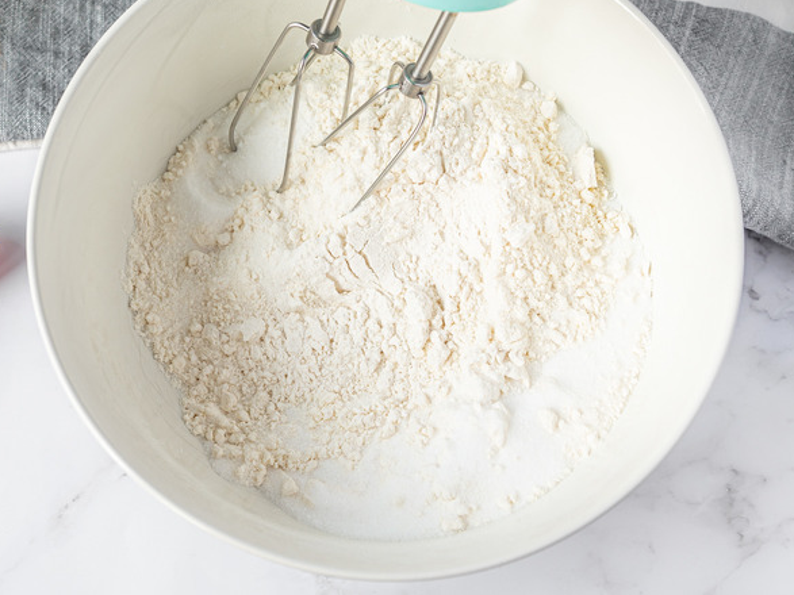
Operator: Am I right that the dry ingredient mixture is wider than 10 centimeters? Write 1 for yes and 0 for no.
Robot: 1
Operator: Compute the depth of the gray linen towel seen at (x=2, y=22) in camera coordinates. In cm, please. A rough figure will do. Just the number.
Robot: 47
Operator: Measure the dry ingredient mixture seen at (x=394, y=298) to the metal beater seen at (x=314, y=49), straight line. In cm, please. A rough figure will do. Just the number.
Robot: 9
